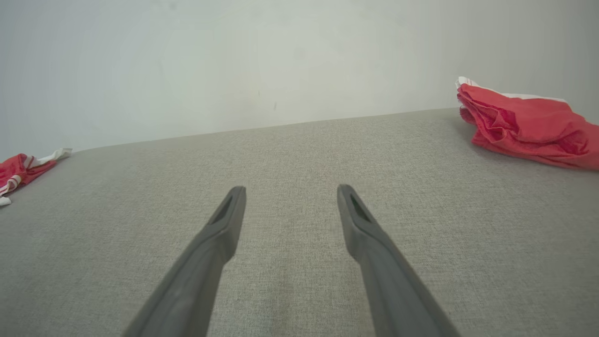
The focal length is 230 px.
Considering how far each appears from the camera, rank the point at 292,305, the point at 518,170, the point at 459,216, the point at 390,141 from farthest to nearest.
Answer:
1. the point at 390,141
2. the point at 518,170
3. the point at 459,216
4. the point at 292,305

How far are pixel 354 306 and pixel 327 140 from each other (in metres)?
0.249

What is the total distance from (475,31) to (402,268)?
649mm

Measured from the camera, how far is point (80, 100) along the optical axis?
25.18 inches

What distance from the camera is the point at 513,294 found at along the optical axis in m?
0.145

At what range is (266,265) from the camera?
0.188 meters

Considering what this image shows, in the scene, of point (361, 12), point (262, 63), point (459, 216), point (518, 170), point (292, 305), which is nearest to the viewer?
point (292, 305)

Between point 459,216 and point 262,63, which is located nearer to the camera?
point 459,216

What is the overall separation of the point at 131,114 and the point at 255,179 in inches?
23.73

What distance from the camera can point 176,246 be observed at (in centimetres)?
21.5

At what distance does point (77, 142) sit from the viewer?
714 millimetres

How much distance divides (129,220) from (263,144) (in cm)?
20.7

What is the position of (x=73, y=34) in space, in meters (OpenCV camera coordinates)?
(-0.581, -0.387, 0.545)

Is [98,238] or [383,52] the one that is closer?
[98,238]

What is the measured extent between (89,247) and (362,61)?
23.30 inches

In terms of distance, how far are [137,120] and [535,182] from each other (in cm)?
86.0

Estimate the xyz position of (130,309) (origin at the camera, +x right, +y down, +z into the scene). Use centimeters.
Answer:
(-13.5, 9.8, 17.5)

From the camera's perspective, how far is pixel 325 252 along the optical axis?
18.9 centimetres

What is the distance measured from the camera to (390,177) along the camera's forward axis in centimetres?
25.3

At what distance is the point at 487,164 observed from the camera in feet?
0.823

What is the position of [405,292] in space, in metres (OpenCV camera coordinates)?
(0.029, 0.029, 0.061)

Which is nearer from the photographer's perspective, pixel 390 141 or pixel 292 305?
pixel 292 305

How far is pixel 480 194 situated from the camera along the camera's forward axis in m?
0.217
